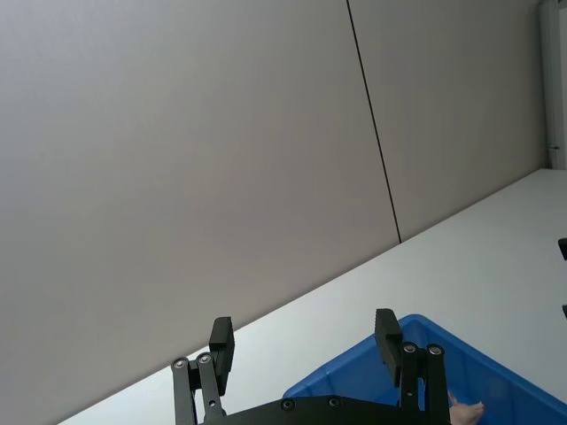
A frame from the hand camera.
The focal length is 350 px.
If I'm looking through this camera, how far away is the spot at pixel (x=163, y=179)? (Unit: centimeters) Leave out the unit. 48.8
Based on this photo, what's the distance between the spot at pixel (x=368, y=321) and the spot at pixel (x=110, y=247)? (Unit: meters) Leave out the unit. 0.373
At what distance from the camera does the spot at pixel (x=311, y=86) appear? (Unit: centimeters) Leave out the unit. 55.4
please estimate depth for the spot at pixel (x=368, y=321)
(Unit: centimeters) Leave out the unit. 49.5
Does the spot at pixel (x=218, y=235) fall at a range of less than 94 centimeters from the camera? Yes.
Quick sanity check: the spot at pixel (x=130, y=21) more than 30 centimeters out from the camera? Yes.
